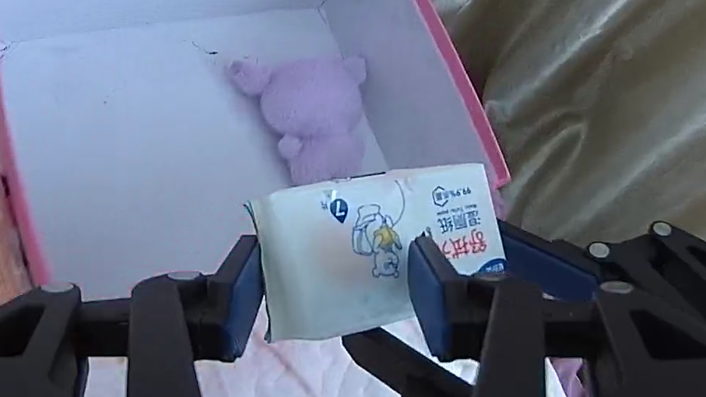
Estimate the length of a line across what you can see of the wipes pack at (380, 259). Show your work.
Real size ≈ 4.1 cm
Edge pixels: (366, 176), (392, 322)
Size in the image = √((392 − 366)² + (322 − 176)²) = 148 px
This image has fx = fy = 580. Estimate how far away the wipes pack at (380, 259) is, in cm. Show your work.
Depth = focal length × real size ÷ size in the image = 580 × 4.1 ÷ 148 = 16.1 cm
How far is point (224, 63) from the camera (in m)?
0.428
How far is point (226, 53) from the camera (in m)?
0.433
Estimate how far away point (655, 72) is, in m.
0.665
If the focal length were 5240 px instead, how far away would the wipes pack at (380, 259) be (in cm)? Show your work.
Depth = focal length × real size ÷ size in the image = 5240 × 4.1 ÷ 148 = 145.2 cm
